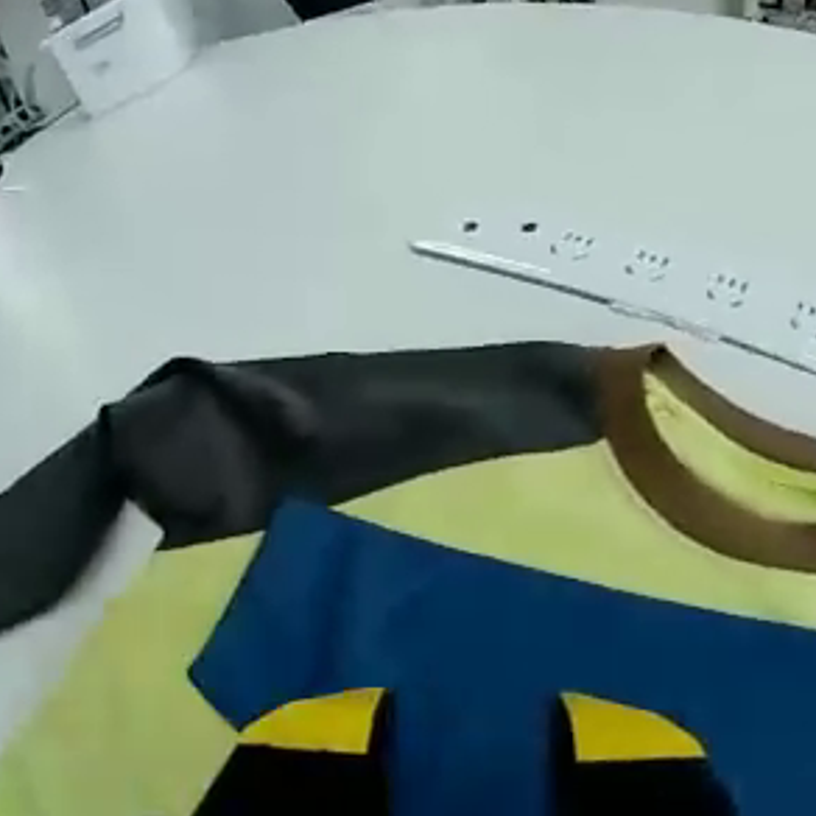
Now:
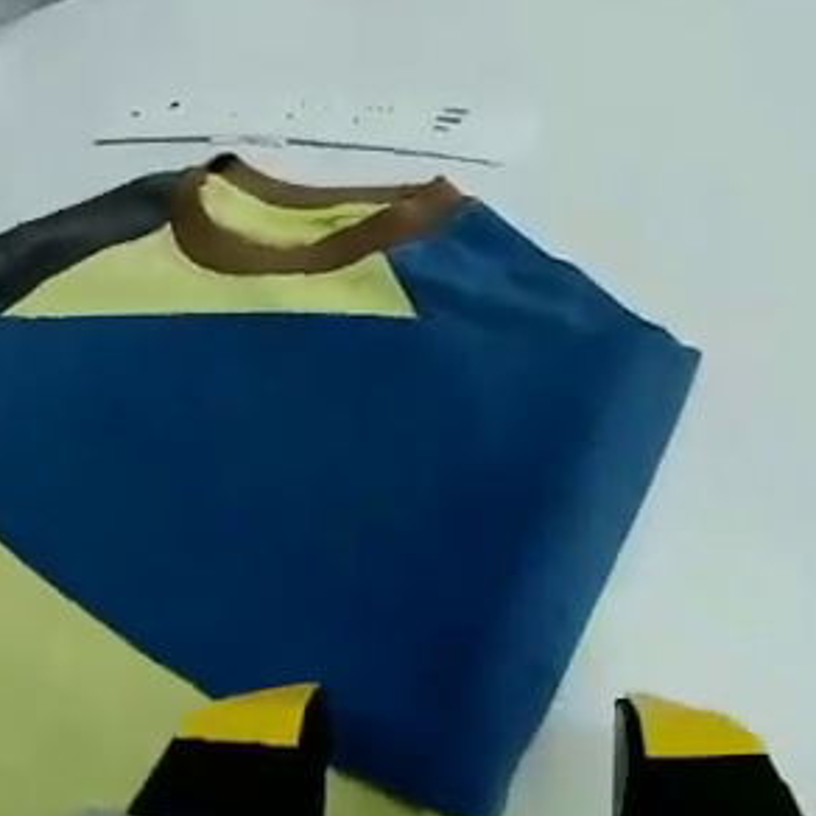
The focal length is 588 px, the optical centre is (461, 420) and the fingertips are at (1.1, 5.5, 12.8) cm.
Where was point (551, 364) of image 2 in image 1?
out of view
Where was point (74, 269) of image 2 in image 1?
[465, 472]
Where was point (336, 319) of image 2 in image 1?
out of view
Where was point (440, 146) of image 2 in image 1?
out of view
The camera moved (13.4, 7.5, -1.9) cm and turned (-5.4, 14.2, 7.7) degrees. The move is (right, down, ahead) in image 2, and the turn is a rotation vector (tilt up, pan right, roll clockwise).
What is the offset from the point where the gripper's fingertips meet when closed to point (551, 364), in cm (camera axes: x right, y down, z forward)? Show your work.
In image 1: out of view, so can't triangulate
Depth ≈ 17.8 cm
Right of the camera = (x - centre x) · depth / focal length = (551 - 461) · 17.8 / 588 = 2.7 cm
Down from the camera = (y - centre y) · depth / focal length = (364 - 420) · 17.8 / 588 = -1.7 cm
From the fingertips = (right, down, depth) - fingertips = (2.7, -1.7, 17.8) - (1.1, 5.5, 12.8) = (1.6, -7.2, 5.0) cm
Would closing now pinch that exact spot? no
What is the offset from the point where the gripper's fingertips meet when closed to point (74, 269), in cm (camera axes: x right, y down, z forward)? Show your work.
In image 1: (465, 472)
Lens distortion: too large to triangulate
Depth ≈ 23.2 cm
Right of the camera ≈ -18.7 cm
Down from the camera ≈ -7.3 cm
From the fingertips = (right, down, depth) - fingertips = (-18.7, -7.3, 23.2) - (1.1, 5.5, 12.8) = (-19.8, -12.8, 10.4) cm
Would closing now pinch that exact spot? no
